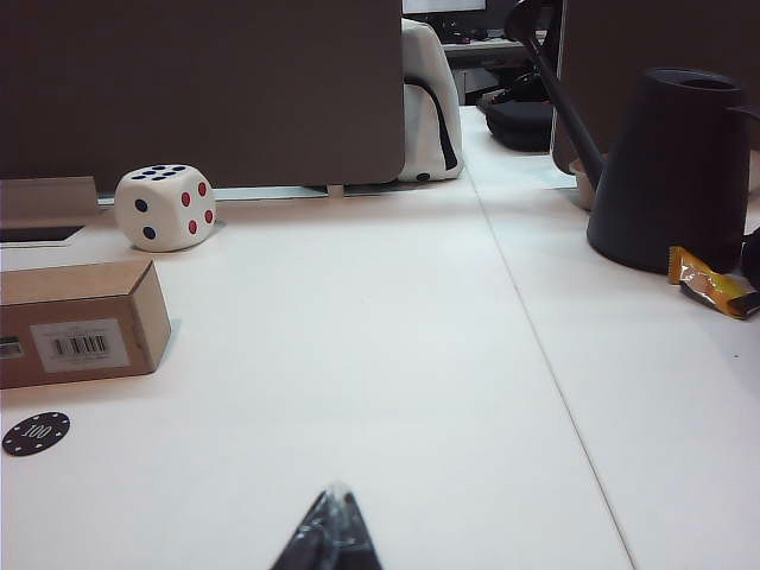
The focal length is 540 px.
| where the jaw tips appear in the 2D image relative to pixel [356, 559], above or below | Above. |
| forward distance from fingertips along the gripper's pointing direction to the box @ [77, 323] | 245 millimetres. |
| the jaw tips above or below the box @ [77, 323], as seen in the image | Below. |
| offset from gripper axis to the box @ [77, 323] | 214 millimetres left / 142 millimetres down. |
